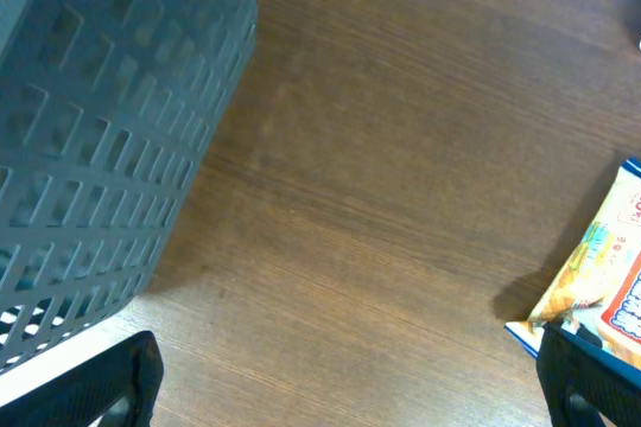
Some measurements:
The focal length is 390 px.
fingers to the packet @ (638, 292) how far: ~38.0 cm.
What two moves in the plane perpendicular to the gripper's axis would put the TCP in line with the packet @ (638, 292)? Right by 27.0 cm, down by 15.2 cm.
